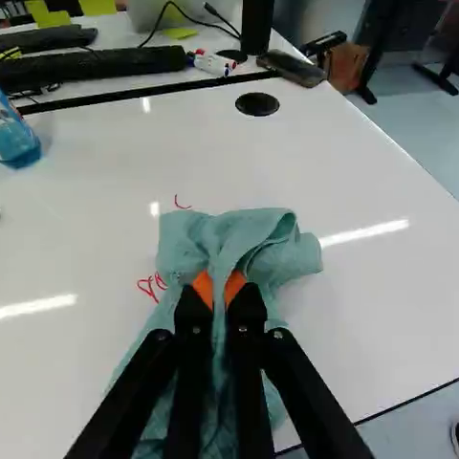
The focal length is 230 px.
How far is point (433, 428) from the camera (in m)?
0.784
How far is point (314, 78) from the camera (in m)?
0.503
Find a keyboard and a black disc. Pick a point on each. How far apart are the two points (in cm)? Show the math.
Keyboard: pixel (60, 37), depth ≈ 62.4 cm
Black disc: pixel (256, 104), depth ≈ 46.6 cm
Difference across the image ≈ 59.7 cm
Depth difference = 62.4 - 46.6 = 15.8 cm
Straight-line distance = sqrt(difference across the image^2 + depth difference^2) = sqrt(59.7^2 + 15.8^2) = 61.8 cm
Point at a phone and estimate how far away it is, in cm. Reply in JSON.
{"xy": [305, 74], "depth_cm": 51.2}
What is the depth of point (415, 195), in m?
0.331
